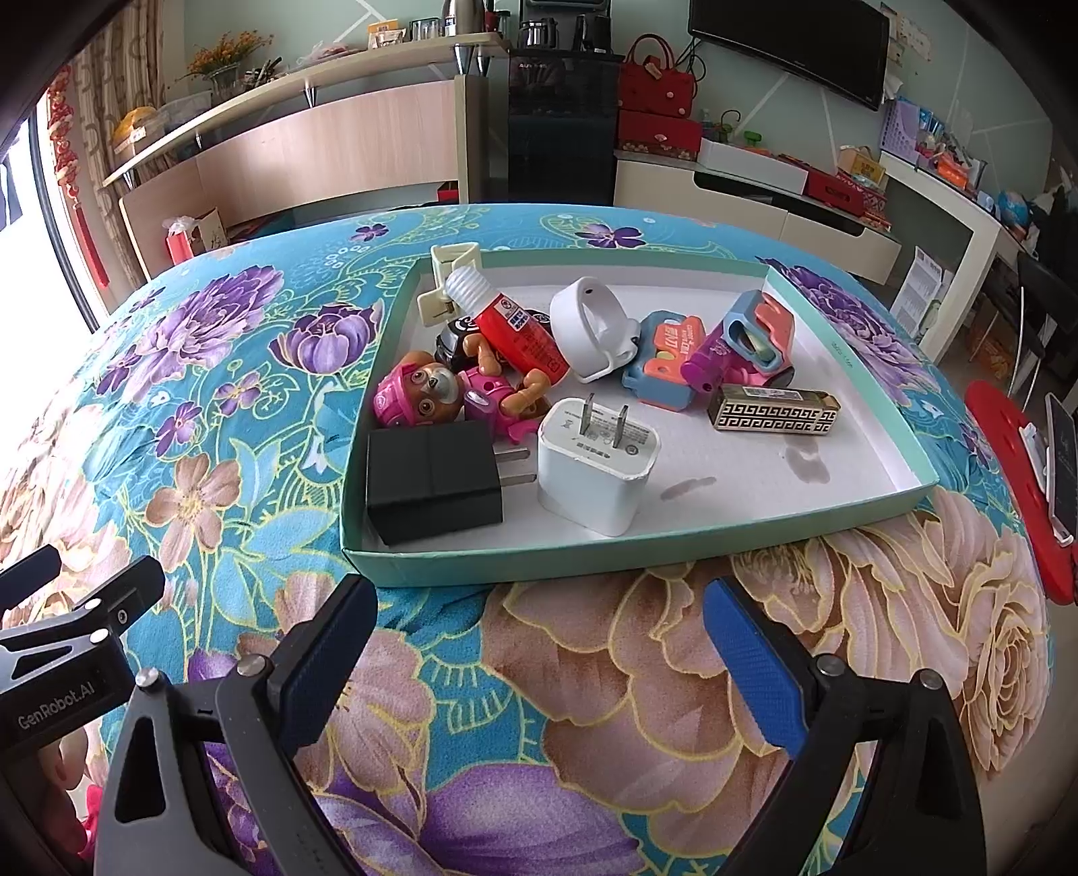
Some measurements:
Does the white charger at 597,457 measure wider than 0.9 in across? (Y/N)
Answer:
Y
